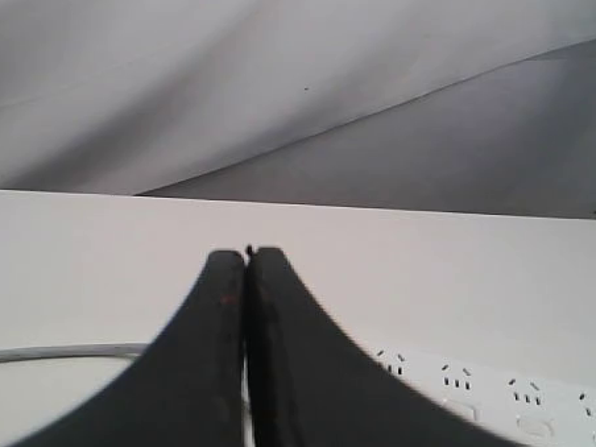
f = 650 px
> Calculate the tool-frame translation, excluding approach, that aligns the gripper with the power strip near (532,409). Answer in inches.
6.8 inches to the right, 8.3 inches down
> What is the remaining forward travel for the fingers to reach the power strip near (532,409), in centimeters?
21.0 centimeters
